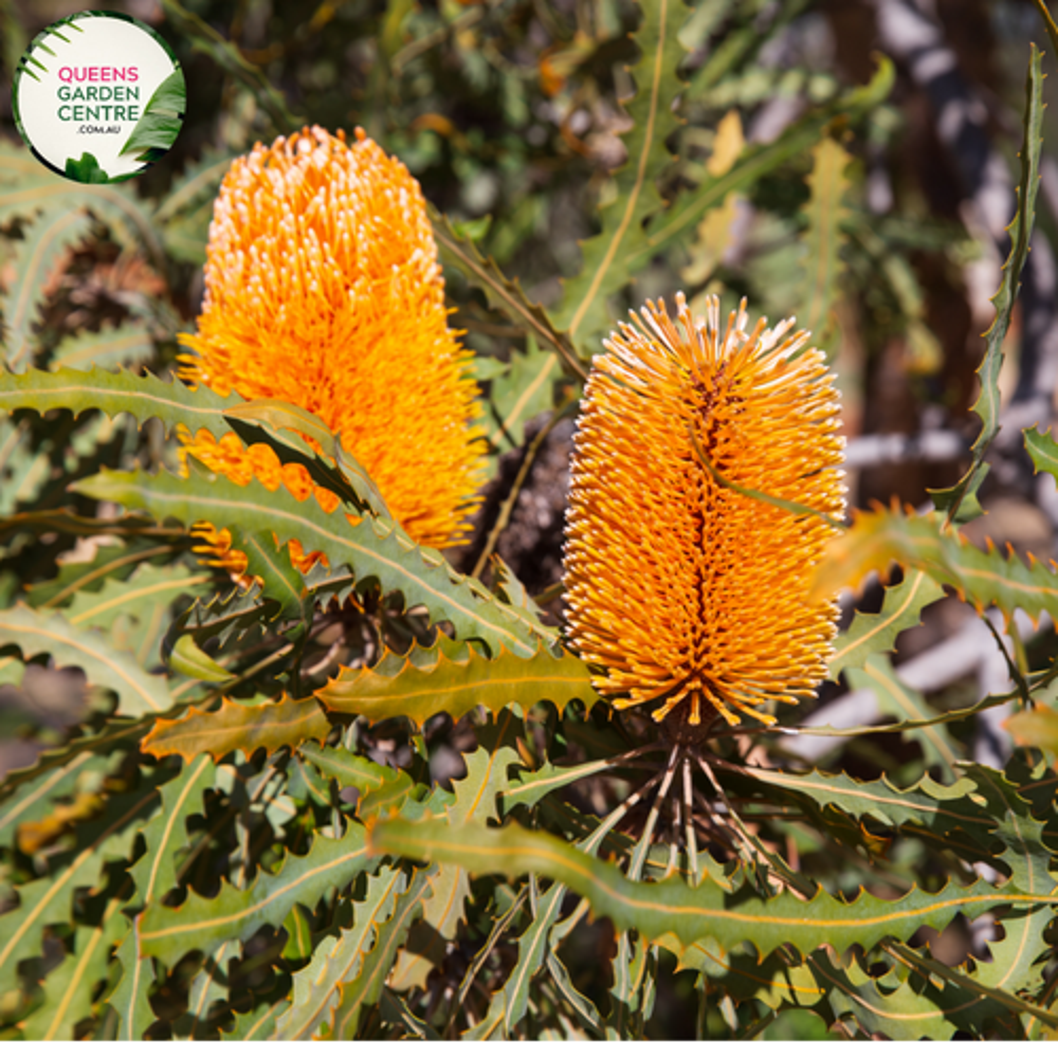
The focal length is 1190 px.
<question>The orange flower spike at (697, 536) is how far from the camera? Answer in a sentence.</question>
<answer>Its depth is about 0.320 m.</answer>
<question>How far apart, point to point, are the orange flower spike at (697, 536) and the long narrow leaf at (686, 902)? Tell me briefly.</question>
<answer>approx 0.095 m</answer>
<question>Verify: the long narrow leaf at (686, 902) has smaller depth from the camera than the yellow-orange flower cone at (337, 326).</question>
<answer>yes</answer>
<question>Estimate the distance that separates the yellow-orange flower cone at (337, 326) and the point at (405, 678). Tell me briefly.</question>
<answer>Best guess: 0.106 m.</answer>
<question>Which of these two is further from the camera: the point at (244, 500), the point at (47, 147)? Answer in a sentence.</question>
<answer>The point at (47, 147), it's more distant.</answer>
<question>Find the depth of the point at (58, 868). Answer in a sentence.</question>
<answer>It's 0.403 m away.</answer>
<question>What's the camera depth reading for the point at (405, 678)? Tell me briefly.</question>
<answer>0.297 m or so.</answer>
